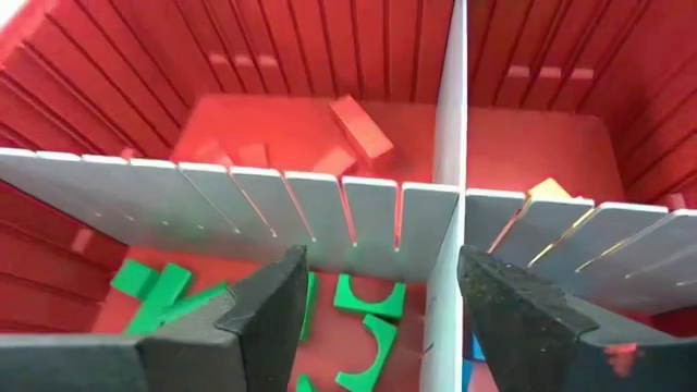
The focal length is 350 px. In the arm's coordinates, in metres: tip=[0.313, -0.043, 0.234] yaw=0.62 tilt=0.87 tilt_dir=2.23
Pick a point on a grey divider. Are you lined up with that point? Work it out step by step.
Grey divider: pixel (326, 218)
Where the gripper would land if lowered straight down: (377, 350)
Gap right in the image ≈ -0.033 m
Gap up in the image ≈ 0.068 m
Image right, in the arm's axes = (cos(yaw), sin(yaw)) = (cos(0.62), sin(0.62)) = (0.814, 0.581)
Image up, in the arm's axes = (-sin(yaw), cos(yaw)) = (-0.581, 0.814)
Move = gap right × image right + gap up × image up = -0.033 × (0.814, 0.581) + 0.068 × (-0.581, 0.814) = (-0.066, 0.036) m
New position = tip + move = (0.313, -0.043) + (-0.066, 0.036) = (0.247, -0.007) m
Length of the move = √((-0.066)² + 0.036²) = 0.075 m
Lined up (within 0.02 m)? 0.075 ≥ 0.02, so no
